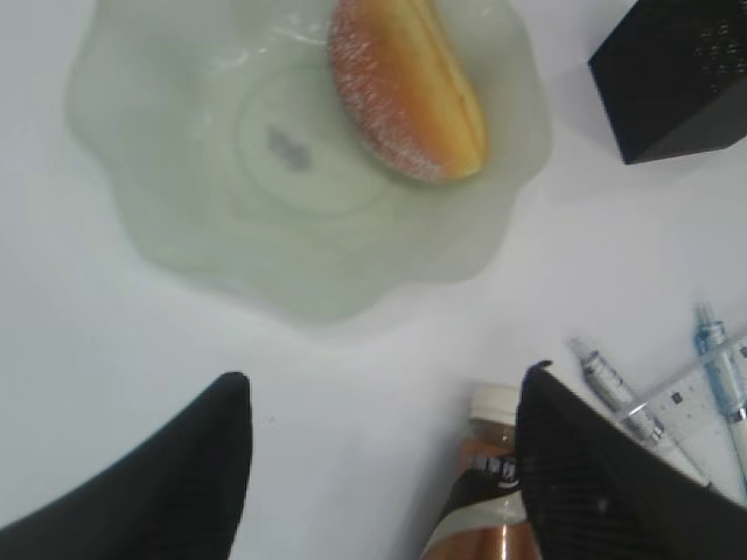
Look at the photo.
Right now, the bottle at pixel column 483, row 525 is 14.7 cm from the gripper tips.
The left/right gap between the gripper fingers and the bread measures 1.1 cm right.
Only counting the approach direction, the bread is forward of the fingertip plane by 17.3 cm.
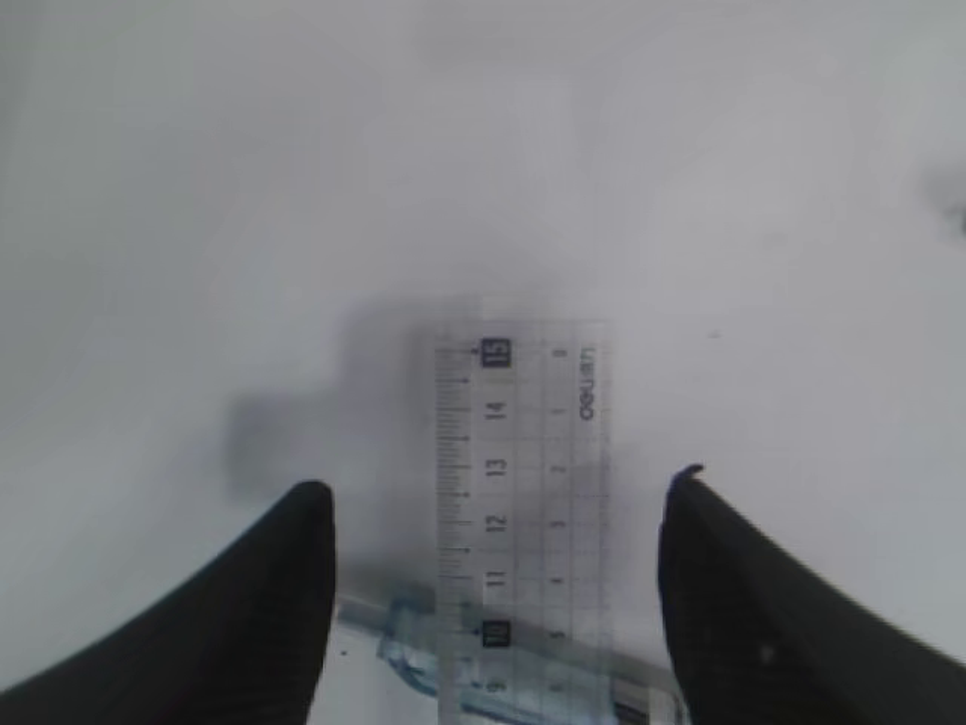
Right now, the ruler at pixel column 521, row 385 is 2.7 cm from the gripper tips.
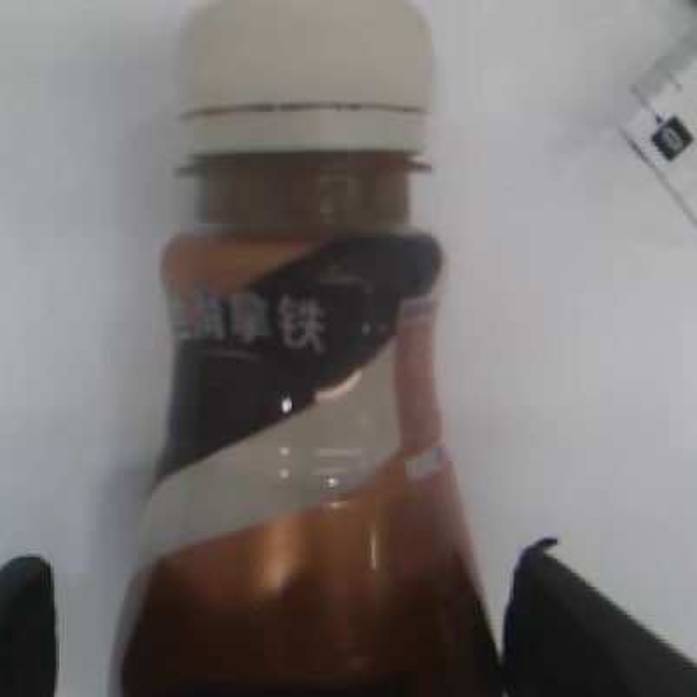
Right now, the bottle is 1.9 cm from the gripper tips.
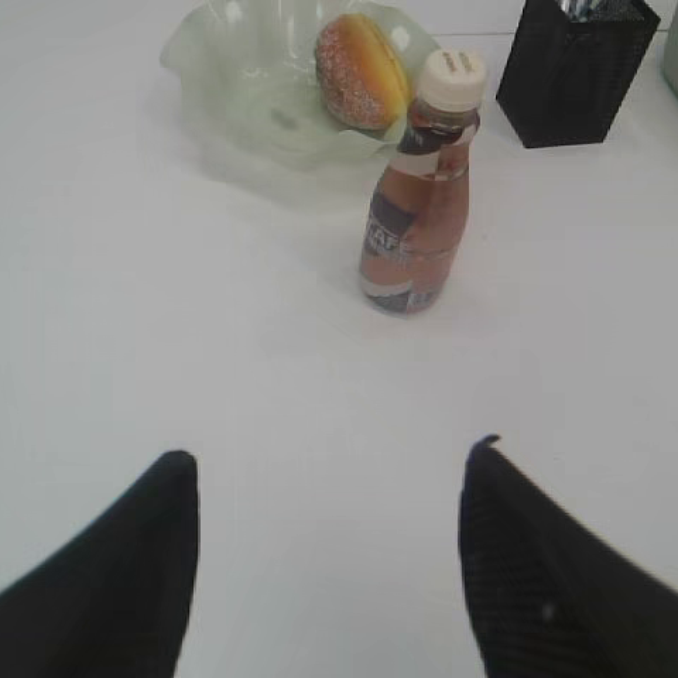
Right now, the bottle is 28.8 cm from the gripper tips.
